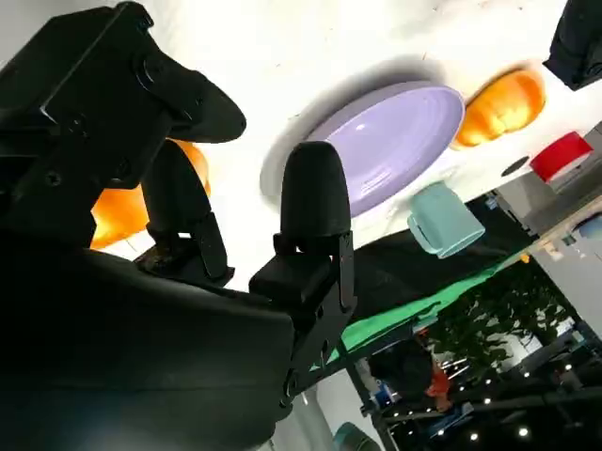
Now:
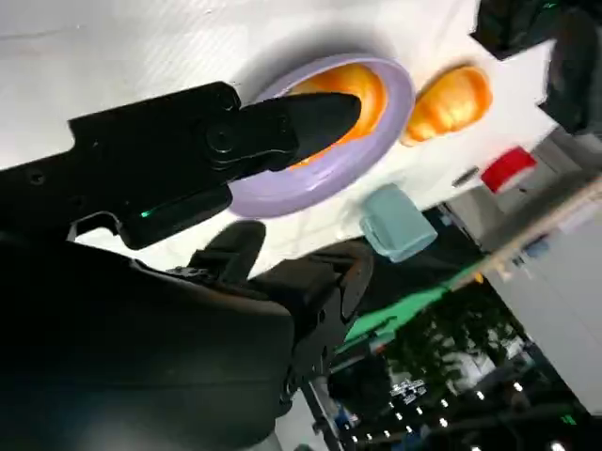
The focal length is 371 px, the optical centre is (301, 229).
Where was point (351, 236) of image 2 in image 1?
[398, 230]
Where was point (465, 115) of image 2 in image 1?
[517, 119]
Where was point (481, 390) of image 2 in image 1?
[527, 369]
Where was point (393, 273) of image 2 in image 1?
[437, 260]
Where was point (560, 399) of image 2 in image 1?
out of view
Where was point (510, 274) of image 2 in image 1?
[560, 254]
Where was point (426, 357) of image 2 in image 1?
[469, 337]
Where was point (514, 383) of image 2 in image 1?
[564, 363]
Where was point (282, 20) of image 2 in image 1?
[343, 61]
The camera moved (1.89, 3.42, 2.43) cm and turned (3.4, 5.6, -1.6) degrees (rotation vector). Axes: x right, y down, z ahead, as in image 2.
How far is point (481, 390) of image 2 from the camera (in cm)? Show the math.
Match in image 1: (527, 369)
Lens distortion: small
With the camera's turn undone = (527, 369) rotated by (-3.4, -5.6, 1.6) degrees = (481, 392)
Disparity in y = 392 − 390 = 2 px, too small to triangulate
Depth by eye ≈ 361.0 cm
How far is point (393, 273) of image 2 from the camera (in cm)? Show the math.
Match in image 1: (437, 260)
Lens distortion: small
With the camera's turn undone = (437, 260) rotated by (-3.4, -5.6, 1.6) degrees = (397, 284)
Disparity in y = 284 − 273 = 11 px
Pixels from centre = 284 − 229 = 55 px
Depth = (focal length × move down − pixels from centre × move ahead) / disparity = (371 × 3.42 − 55 × 2.43) / 11 = (1268.82 − 133.65) / 11 = 1135.17 / 11 = 103.2 cm
